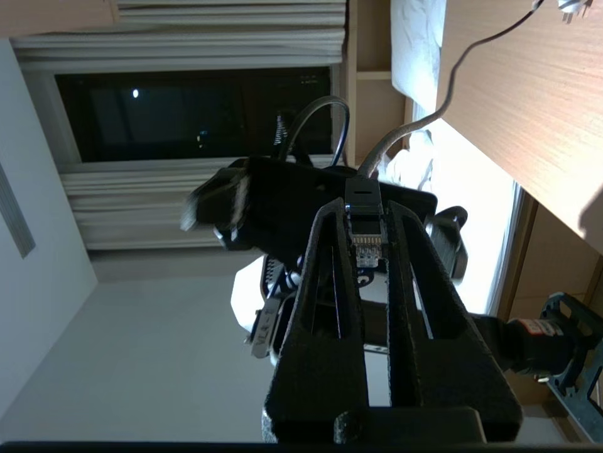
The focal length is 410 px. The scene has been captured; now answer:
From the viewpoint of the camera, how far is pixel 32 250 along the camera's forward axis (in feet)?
9.71

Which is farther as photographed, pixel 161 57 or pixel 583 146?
pixel 161 57

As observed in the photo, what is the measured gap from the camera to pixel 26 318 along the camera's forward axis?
2.87 m

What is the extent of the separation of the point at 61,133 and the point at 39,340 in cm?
154.1

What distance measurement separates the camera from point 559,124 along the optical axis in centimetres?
56.5

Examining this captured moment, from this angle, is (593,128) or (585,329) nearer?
(593,128)

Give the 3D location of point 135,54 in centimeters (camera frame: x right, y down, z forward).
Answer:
(-132.8, -137.7, 333.8)

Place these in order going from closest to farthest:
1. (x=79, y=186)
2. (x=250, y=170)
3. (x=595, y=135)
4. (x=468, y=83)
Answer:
(x=250, y=170) → (x=595, y=135) → (x=468, y=83) → (x=79, y=186)

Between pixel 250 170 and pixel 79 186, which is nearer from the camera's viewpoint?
pixel 250 170

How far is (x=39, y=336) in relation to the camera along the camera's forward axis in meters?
2.95

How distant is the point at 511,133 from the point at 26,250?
3182 mm

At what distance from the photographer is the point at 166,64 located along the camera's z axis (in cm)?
353.0

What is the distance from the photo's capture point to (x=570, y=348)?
2.045ft

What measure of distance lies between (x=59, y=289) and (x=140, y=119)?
4.681 ft

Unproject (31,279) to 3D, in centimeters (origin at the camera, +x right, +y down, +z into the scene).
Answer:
(-187.5, 37.0, 293.0)

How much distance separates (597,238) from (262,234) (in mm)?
489

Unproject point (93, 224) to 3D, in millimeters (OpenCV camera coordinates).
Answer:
(-1732, -16, 3504)

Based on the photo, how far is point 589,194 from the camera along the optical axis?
1.667 ft

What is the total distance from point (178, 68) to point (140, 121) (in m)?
0.61

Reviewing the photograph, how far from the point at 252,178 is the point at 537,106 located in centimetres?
58.8

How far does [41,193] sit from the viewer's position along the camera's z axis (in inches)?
118.28

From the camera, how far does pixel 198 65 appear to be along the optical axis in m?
3.59

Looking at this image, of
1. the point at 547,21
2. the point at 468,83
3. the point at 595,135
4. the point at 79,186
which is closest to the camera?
the point at 595,135
